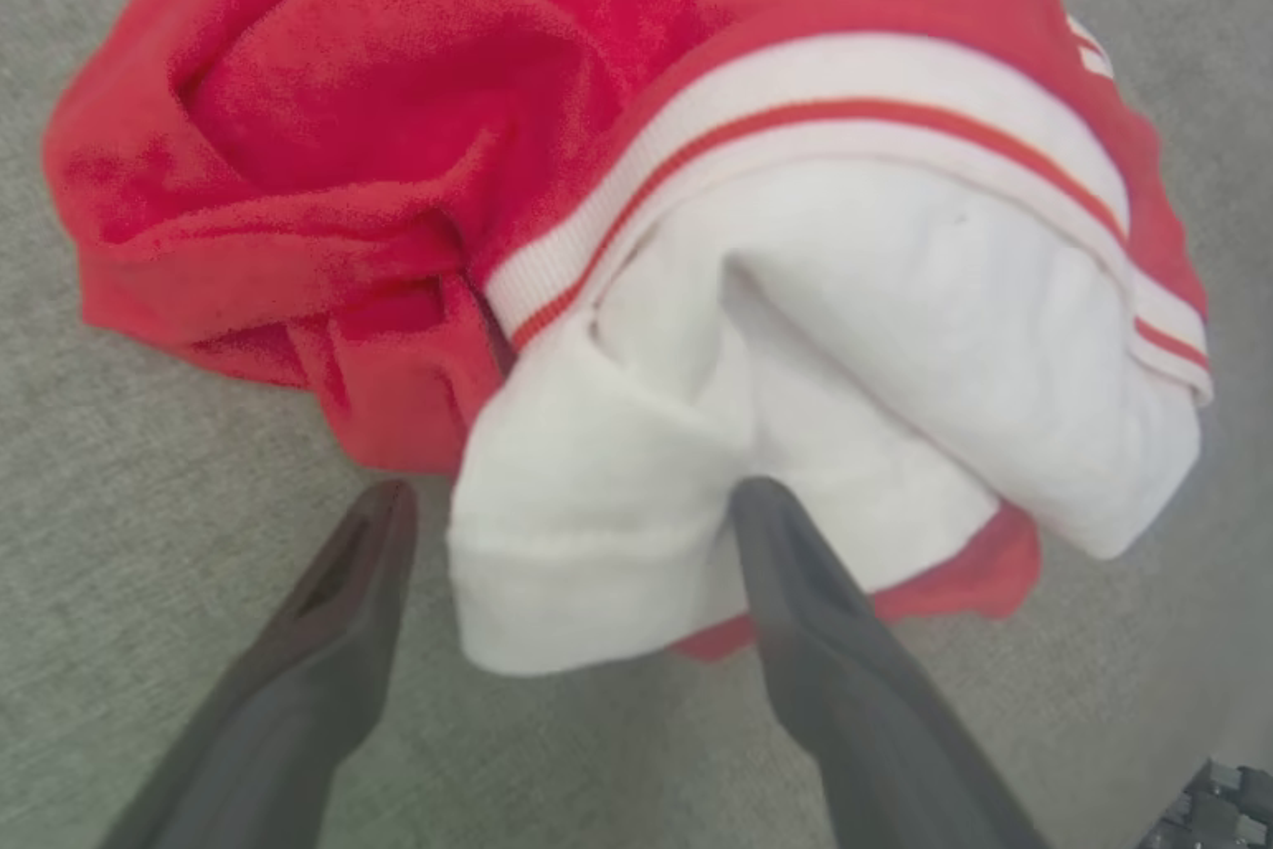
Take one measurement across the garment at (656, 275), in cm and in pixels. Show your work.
Real span ≈ 17.4 cm
Edge pixels: (81, 275), (1192, 275)
Span in pixels = 1192 − 81 = 1111 px
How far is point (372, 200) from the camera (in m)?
0.10
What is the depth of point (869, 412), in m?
0.11
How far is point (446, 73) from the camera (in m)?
0.11
